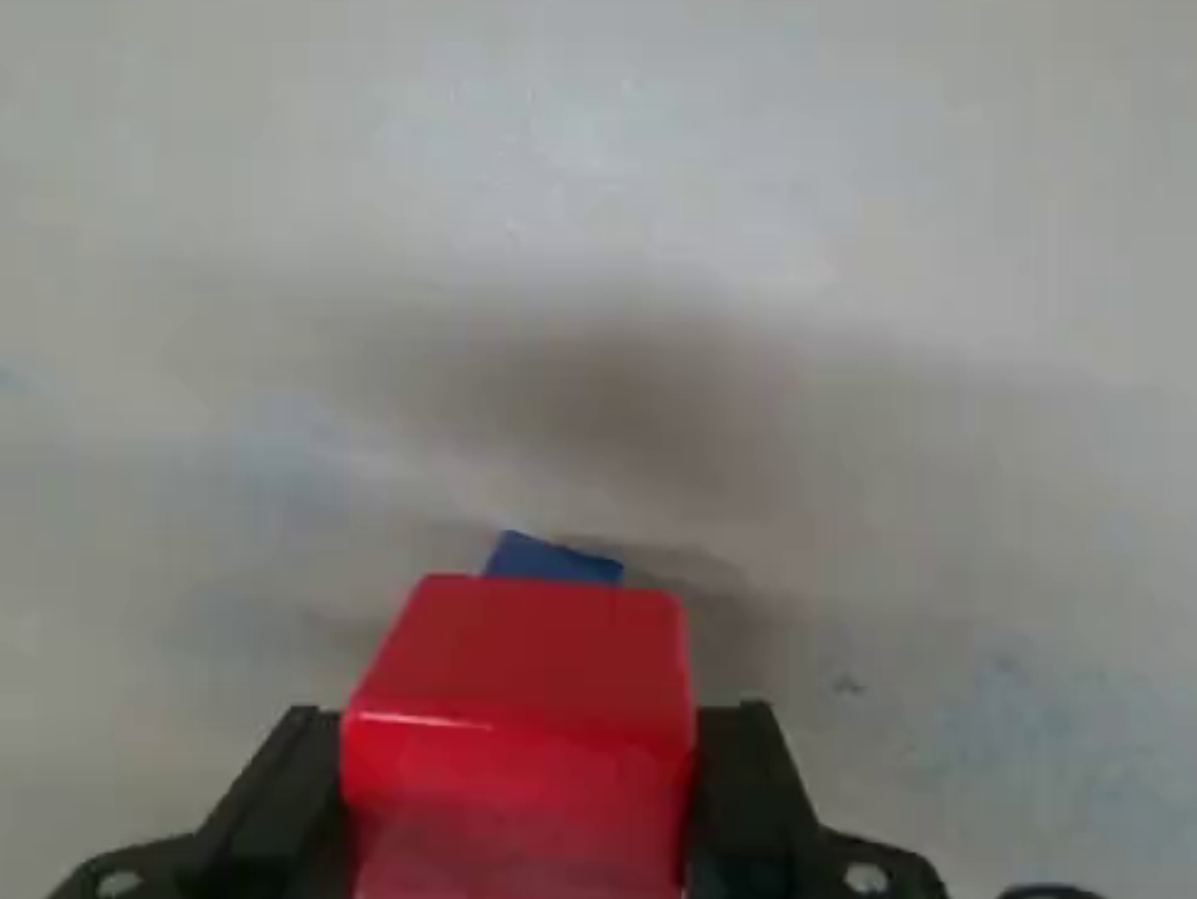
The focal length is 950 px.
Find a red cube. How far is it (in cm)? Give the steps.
Location: (516, 748)
Edges: (344, 775), (684, 807)
Size in the image = √((684 - 344)² + (807 - 775)²) = 342 px
Real size ≈ 4.3 cm
Depth = focal length × real size / size in the image = 950 × 4.3 / 342 = 11.9 cm
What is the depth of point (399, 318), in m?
0.227
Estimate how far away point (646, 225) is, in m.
0.221
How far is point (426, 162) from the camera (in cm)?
22.1
